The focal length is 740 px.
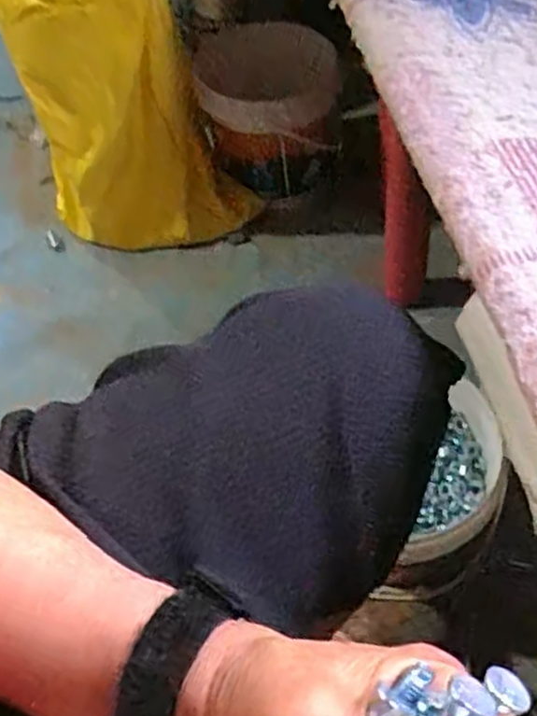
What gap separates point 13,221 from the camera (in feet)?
3.85

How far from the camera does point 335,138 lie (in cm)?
105.5

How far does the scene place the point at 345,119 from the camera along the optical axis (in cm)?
105.0

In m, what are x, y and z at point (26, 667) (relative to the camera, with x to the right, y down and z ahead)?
(-0.083, 0.108, 0.262)

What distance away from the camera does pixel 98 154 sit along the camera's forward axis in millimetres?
1015

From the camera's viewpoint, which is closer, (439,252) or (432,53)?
(432,53)

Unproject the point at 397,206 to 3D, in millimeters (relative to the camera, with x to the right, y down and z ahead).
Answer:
(186, -215, 1044)

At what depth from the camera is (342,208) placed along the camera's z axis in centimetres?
109.2

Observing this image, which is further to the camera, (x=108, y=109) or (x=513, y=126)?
(x=108, y=109)

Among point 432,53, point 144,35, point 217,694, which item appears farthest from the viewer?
point 144,35

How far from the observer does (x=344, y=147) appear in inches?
41.49

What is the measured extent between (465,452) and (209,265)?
53.1 cm

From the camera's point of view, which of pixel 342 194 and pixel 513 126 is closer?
pixel 513 126

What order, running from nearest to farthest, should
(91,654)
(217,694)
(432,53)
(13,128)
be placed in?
(217,694)
(91,654)
(432,53)
(13,128)

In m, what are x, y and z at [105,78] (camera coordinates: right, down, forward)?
(-0.196, -0.342, 0.941)

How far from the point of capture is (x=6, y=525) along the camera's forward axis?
0.940 ft

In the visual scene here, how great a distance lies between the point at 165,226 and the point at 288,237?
18.0cm

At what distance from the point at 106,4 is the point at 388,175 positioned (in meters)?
0.41

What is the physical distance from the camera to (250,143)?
1070 mm

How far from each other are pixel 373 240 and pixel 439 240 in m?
0.13

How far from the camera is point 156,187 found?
106.9 cm

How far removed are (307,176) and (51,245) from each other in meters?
0.39

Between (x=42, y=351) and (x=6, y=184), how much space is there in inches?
12.95
